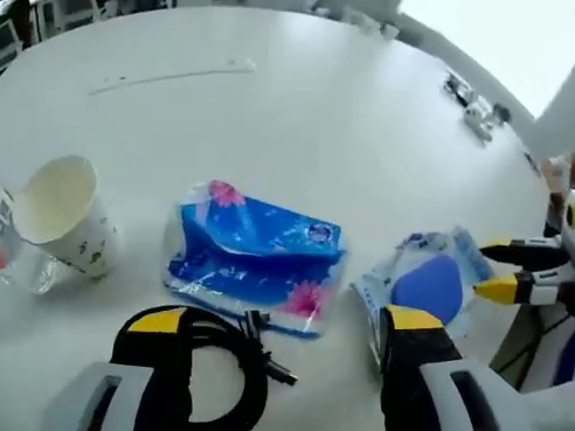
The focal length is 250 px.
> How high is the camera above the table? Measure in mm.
195
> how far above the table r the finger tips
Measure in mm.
66
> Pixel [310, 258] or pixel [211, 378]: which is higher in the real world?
pixel [310, 258]
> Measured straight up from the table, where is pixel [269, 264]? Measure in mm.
21
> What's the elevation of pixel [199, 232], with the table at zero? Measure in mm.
28
